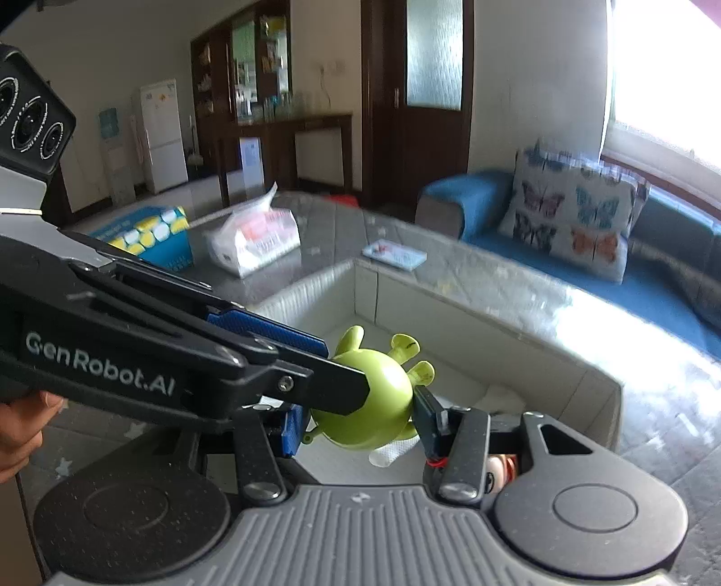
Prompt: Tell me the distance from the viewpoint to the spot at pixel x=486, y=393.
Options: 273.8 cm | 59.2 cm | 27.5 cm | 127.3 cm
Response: 27.5 cm

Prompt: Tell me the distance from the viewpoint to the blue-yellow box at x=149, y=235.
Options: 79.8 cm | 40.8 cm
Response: 40.8 cm

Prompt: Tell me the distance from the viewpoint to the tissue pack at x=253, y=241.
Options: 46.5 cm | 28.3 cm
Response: 46.5 cm

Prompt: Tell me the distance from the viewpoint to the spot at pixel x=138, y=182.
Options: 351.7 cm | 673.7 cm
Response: 351.7 cm

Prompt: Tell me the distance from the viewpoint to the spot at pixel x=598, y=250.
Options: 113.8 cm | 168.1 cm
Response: 113.8 cm

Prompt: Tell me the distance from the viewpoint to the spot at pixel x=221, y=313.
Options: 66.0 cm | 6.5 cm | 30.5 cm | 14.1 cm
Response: 14.1 cm

